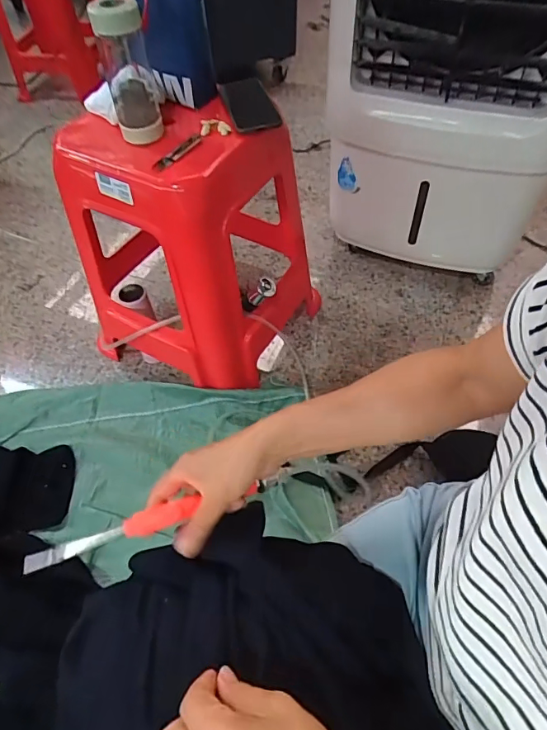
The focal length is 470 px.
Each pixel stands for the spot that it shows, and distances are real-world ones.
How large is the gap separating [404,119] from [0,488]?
3.231ft

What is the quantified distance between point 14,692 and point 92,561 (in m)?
0.218

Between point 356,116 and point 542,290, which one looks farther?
point 356,116

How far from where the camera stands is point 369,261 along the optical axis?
4.047ft

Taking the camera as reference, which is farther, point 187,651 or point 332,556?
point 332,556

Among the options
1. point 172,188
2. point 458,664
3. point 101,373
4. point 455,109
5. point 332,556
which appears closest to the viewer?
point 458,664

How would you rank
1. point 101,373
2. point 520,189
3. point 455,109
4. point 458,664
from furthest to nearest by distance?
1. point 101,373
2. point 520,189
3. point 455,109
4. point 458,664

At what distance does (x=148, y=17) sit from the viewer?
27.70 inches

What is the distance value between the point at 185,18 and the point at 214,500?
0.662 metres

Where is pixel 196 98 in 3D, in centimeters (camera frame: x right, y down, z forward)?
(-13.4, -46.3, 81.0)

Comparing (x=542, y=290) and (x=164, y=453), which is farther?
(x=164, y=453)

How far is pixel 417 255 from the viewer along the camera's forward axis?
1144mm

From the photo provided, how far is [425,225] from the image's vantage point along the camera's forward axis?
105.5cm

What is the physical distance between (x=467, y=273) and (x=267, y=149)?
665mm

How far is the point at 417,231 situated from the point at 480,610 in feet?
3.025

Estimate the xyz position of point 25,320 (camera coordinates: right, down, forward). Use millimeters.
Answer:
(-615, -109, 1155)

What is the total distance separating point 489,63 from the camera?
795 mm

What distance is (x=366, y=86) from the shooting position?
87.3 centimetres

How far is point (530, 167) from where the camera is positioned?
86.8 centimetres

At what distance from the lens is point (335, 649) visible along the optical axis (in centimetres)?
38.2

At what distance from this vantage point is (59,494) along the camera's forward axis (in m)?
0.867

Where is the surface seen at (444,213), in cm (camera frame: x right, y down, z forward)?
(37.3, -33.1, 101.6)

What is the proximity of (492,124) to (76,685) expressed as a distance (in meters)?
0.977
